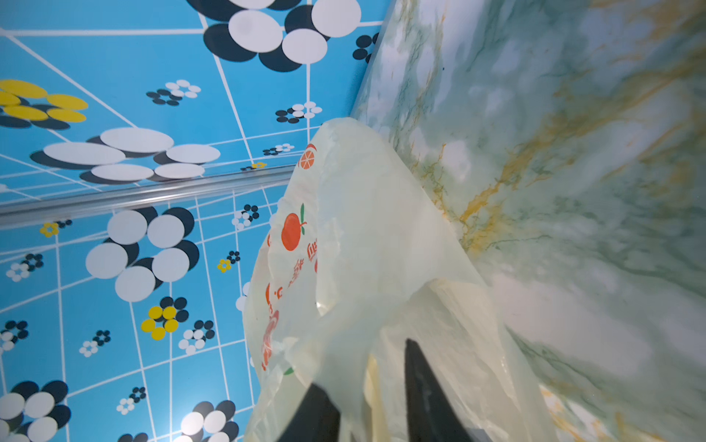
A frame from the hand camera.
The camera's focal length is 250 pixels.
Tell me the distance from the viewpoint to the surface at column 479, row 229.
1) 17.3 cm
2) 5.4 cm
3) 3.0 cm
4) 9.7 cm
1
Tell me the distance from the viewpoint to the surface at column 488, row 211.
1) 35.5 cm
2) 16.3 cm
2
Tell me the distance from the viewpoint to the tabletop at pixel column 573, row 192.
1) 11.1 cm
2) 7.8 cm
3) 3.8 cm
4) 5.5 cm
1
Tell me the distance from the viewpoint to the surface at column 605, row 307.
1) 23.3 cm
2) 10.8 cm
2
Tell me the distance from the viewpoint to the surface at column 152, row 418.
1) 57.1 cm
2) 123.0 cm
1
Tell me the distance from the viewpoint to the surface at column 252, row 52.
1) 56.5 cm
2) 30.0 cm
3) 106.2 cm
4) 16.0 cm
2
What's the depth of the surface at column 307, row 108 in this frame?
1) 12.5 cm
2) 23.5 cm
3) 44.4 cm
3
